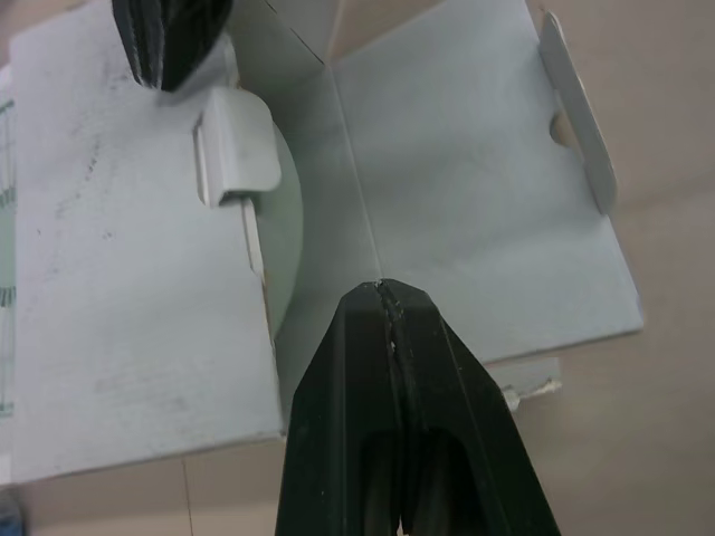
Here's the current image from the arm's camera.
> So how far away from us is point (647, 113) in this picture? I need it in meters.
approx. 0.15 m
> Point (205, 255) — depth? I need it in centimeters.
approx. 11 cm
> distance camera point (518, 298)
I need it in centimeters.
approx. 16 cm
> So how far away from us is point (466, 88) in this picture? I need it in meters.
approx. 0.19 m
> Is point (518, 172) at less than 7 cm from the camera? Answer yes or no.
no
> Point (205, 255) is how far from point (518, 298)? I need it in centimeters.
approx. 11 cm
